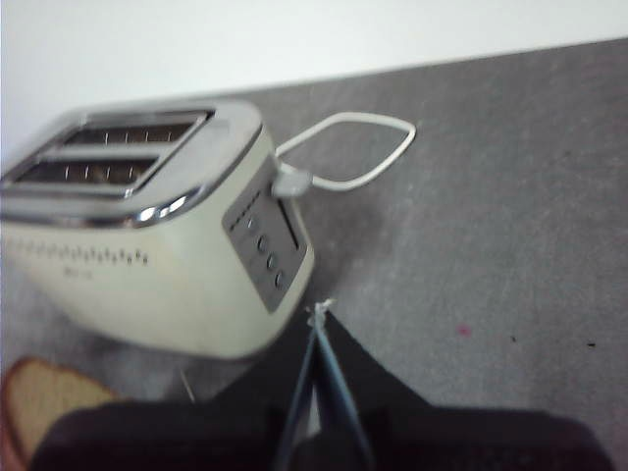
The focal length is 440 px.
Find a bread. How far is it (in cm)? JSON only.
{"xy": [42, 392], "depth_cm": 26.8}
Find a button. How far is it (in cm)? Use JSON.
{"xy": [262, 242], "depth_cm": 33.8}
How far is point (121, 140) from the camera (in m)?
0.402
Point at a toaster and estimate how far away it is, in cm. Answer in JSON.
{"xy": [142, 215], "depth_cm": 27.2}
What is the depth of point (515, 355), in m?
0.334
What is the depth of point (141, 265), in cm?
30.1
